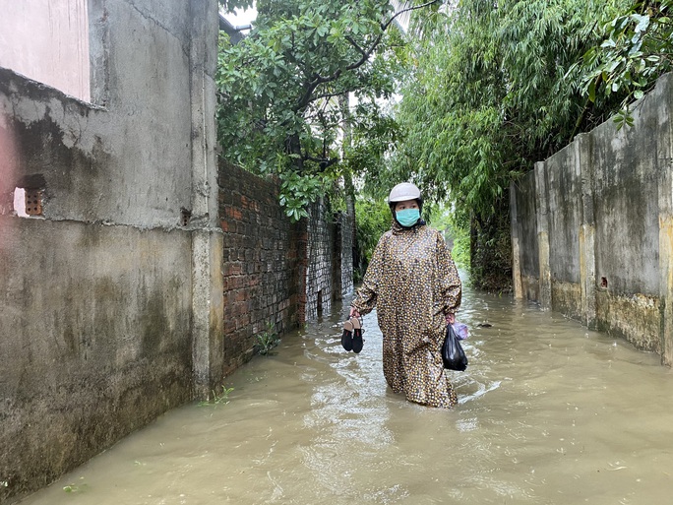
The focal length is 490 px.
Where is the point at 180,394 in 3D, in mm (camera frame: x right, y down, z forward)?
(-1189, 1080, 3711)

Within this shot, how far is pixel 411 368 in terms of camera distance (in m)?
3.87

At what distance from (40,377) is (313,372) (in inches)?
114

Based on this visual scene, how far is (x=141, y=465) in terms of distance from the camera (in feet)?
8.93

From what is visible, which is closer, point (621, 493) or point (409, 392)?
point (621, 493)

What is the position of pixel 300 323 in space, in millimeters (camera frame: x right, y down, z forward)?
(-569, 1122, 7711)

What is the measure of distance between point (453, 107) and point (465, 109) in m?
0.38

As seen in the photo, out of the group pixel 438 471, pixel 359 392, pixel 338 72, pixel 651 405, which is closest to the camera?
pixel 438 471

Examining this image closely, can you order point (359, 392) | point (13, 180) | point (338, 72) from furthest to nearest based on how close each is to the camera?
point (338, 72)
point (359, 392)
point (13, 180)

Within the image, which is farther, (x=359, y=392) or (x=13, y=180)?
(x=359, y=392)

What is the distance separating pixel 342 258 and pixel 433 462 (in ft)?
32.6

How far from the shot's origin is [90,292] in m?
2.71

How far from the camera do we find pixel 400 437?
313 centimetres

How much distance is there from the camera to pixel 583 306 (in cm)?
659

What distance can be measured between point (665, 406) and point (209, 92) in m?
4.23

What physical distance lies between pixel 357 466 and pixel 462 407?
1.32 m

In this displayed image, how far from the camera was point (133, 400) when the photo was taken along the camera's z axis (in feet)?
10.2

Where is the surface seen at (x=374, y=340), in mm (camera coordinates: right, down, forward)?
(537, 1242, 6906)

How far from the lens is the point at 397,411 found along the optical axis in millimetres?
3650

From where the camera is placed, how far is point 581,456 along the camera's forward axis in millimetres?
2746

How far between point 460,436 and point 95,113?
295 cm

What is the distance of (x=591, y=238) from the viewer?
6277 millimetres

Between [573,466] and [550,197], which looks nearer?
[573,466]
